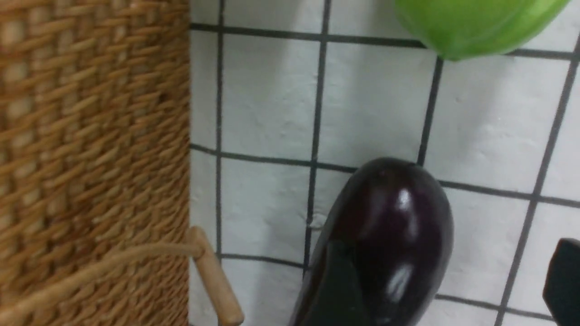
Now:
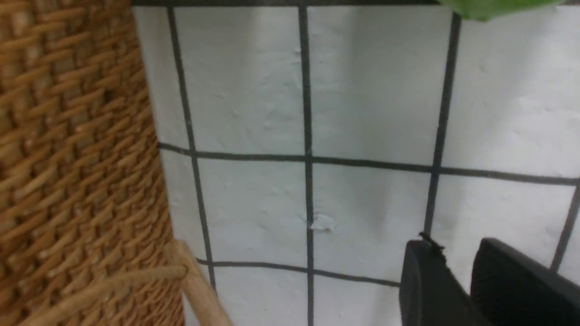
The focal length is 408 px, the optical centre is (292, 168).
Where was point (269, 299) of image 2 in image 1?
[268, 292]
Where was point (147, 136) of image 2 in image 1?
[184, 136]
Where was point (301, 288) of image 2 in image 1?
[296, 283]
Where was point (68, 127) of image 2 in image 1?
[131, 118]
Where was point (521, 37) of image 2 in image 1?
[487, 78]
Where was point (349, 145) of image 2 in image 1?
[349, 155]
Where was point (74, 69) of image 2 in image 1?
[144, 72]
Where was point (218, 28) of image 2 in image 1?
[253, 52]
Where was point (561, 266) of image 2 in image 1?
[519, 270]
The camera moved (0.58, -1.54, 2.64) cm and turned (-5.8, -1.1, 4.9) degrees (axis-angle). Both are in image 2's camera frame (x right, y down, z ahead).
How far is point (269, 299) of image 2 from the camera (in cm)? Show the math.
In image 1: (268, 292)
Lens distortion: small
Corrected for the turn = (268, 292) rotated by (5.8, 1.1, -4.9) degrees = (285, 249)
Disparity in y = 249 − 299 = -50 px
Pixels from centre = 249 − 168 = 81 px
Depth = (focal length × move down − pixels from centre × move ahead) ÷ disparity = (408 × (-1.54) − 81 × 2.64) ÷ (-50) = (-628.32 − 213.84) ÷ (-50) = -842.16 ÷ (-50) = 16.8 cm
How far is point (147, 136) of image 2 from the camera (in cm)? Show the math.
In image 1: (184, 136)
Lens distortion: small
Corrected for the turn = (184, 136) rotated by (5.8, 1.1, -4.9) degrees = (187, 103)
Disparity in x = 187 − 147 = 40 px
Pixels from centre = 187 − 292 = -105 px
Depth = (focal length × move right − pixels from centre × move ahead) ÷ disparity = (408 × 0.58 − (-105) × 2.64) ÷ 40 = (236.64 − (-277.2)) ÷ 40 = 513.84 ÷ 40 = 12.8 cm
